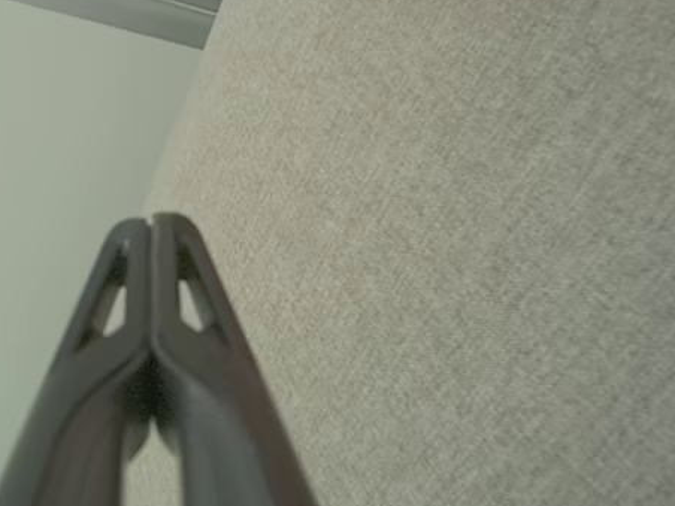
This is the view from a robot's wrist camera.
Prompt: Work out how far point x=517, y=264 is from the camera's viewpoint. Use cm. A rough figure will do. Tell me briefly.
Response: Roughly 19cm from the viewpoint.

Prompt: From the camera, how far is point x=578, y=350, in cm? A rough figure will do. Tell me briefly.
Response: About 17cm from the camera.

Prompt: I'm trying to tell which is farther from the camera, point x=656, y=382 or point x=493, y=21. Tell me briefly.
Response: Point x=493, y=21, I'd say.

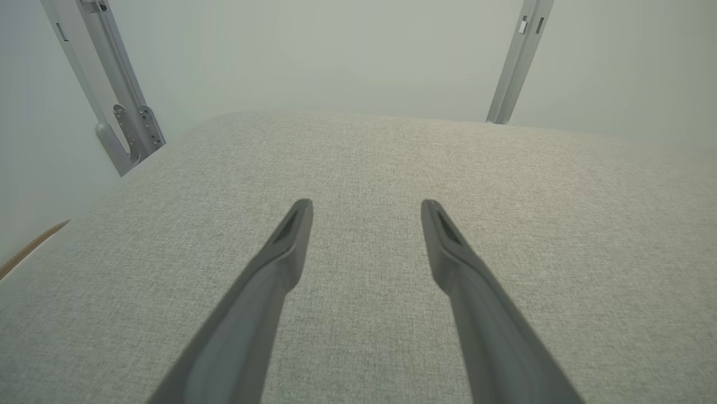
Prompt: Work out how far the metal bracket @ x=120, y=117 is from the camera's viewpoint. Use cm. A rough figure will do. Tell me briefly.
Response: Roughly 64cm from the viewpoint.

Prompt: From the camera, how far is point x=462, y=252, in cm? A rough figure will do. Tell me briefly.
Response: About 8cm from the camera.

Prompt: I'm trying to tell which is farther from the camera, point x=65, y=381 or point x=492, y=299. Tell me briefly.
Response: Point x=65, y=381, I'd say.

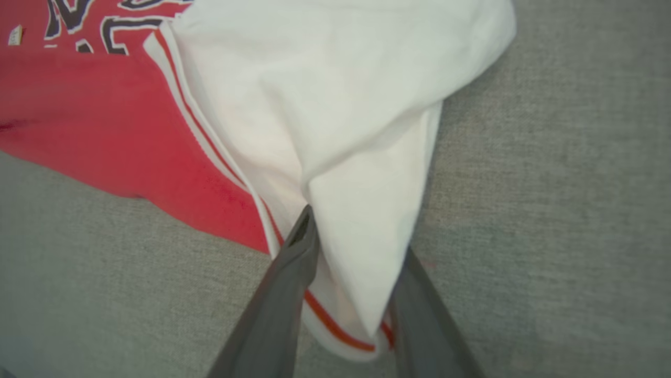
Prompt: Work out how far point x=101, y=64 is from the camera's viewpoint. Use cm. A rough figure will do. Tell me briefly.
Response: Roughly 14cm from the viewpoint.

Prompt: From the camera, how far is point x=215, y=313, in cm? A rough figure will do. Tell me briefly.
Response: About 11cm from the camera.

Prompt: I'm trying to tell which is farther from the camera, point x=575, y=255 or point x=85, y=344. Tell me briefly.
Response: Point x=85, y=344, I'd say.

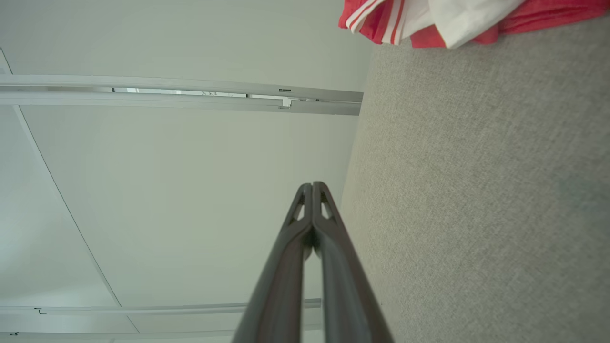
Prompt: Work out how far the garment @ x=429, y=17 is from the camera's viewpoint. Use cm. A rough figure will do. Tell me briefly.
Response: Roughly 15cm from the viewpoint.

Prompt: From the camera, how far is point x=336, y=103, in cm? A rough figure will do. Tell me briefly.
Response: About 66cm from the camera.

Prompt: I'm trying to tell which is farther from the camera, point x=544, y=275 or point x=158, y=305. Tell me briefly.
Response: Point x=158, y=305, I'd say.

